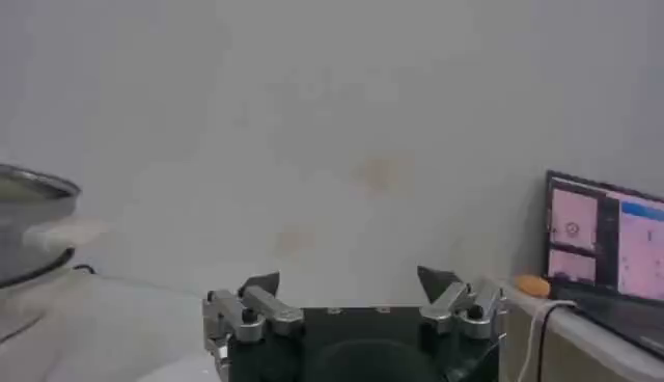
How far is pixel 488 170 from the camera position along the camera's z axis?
2.309 ft

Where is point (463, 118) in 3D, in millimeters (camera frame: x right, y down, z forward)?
(262, -157, 688)

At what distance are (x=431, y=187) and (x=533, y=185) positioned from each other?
0.230m

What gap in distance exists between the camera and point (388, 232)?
2.278 ft

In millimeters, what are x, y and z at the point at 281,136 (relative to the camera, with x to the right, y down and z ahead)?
(-103, -115, 659)

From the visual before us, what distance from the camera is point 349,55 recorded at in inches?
25.87

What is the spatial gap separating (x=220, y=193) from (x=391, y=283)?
0.393 m

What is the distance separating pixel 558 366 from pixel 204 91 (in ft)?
2.476

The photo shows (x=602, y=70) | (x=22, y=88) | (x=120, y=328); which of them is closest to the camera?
(x=120, y=328)

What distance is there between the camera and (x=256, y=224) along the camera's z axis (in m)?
0.671

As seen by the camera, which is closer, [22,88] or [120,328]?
[120,328]

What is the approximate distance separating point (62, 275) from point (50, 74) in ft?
1.623

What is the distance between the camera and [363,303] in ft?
2.317

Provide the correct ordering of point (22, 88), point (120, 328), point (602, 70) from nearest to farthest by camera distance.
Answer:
point (120, 328), point (22, 88), point (602, 70)

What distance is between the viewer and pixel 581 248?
2.281 ft

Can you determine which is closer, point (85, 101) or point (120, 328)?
point (120, 328)

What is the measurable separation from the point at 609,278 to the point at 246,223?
751 millimetres

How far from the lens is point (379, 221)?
0.691m

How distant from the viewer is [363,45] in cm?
65.7

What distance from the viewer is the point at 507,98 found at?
694 mm

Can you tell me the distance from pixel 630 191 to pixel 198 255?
0.923 m

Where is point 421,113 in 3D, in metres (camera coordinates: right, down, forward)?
(0.175, -0.165, 0.678)
